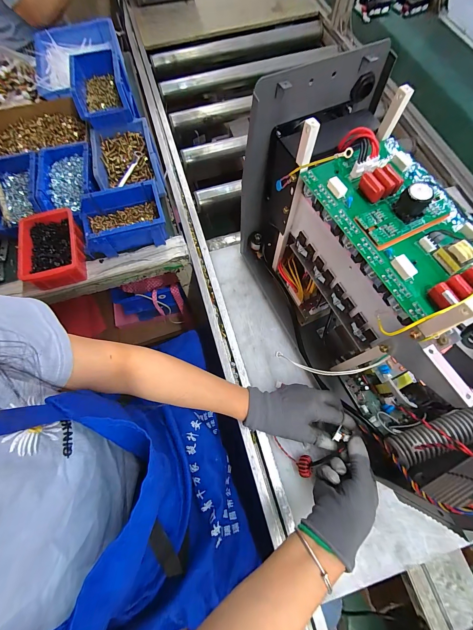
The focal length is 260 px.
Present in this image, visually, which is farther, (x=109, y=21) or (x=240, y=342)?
(x=109, y=21)

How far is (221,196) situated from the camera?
0.64m

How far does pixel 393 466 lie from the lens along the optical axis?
1.276 ft

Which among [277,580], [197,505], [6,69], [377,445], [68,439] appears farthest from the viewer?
[6,69]

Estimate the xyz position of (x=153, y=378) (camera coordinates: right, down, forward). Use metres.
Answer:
(-0.115, 0.088, 0.362)

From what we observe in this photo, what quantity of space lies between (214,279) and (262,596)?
1.499 feet

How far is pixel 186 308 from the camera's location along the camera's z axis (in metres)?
0.82

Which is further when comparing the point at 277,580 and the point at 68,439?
the point at 277,580

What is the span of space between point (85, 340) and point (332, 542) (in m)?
0.37

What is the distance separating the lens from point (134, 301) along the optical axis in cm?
68.9

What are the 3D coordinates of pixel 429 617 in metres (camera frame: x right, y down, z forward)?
(0.387, 0.608, 0.523)

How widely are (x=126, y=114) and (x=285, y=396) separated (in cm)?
63.8

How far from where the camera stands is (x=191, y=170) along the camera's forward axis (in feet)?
2.37

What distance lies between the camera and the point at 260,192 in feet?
1.40

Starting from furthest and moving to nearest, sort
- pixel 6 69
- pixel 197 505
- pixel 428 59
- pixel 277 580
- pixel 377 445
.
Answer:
pixel 428 59 → pixel 6 69 → pixel 197 505 → pixel 377 445 → pixel 277 580

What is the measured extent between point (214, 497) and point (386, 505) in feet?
0.90

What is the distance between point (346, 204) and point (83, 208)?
0.48 meters

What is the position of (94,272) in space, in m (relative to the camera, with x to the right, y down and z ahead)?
(-0.280, -0.084, 0.516)

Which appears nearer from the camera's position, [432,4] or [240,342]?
[240,342]

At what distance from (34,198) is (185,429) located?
53.0 centimetres

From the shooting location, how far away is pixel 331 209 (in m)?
0.28

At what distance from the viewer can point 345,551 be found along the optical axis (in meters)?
0.28

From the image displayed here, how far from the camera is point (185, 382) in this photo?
37.3 cm
